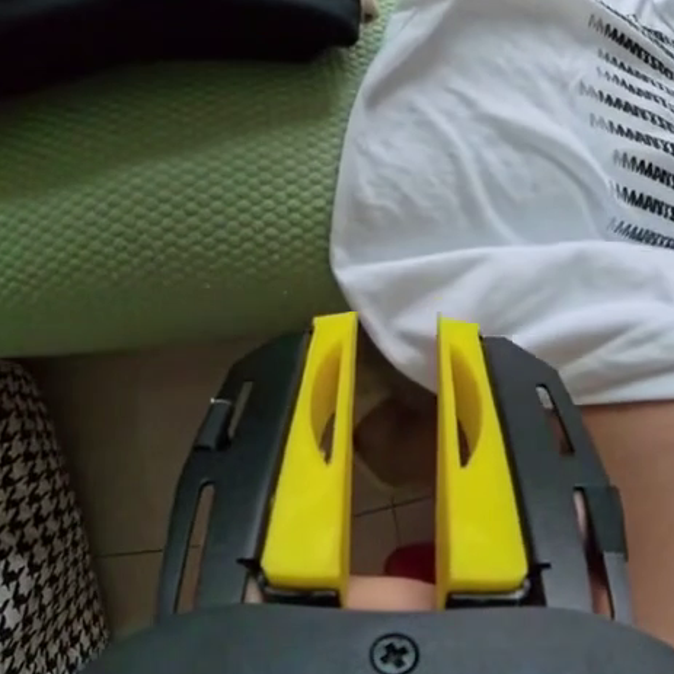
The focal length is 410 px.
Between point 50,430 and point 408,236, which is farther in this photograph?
point 50,430

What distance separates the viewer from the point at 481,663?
0.042m

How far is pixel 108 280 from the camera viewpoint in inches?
7.16

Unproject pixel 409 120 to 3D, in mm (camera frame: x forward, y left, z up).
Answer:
(199, -36, 117)

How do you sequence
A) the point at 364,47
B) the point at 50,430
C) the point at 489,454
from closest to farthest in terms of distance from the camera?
1. the point at 489,454
2. the point at 364,47
3. the point at 50,430

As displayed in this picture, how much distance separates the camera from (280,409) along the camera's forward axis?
0.301 feet

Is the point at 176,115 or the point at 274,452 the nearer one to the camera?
the point at 274,452

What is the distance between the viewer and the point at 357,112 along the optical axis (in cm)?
19.4

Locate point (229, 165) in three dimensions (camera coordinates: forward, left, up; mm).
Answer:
(180, 52, 79)

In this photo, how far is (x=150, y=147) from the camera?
171mm

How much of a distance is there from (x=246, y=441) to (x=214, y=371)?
1.658ft

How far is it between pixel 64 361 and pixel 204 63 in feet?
1.642

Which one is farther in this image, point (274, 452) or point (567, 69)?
point (567, 69)

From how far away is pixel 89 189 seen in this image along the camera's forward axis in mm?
166

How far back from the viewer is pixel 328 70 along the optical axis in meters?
0.194

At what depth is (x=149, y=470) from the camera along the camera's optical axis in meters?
0.528

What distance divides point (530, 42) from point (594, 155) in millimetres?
87

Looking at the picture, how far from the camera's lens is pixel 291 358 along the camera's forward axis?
4.13 inches

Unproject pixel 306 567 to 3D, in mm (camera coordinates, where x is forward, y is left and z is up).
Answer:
(63, 6, -39)

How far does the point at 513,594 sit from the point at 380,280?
152 millimetres

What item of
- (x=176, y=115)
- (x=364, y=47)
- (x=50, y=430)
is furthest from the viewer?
(x=50, y=430)

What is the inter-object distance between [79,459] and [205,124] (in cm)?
52.3

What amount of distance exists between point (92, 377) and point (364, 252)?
1.634 feet
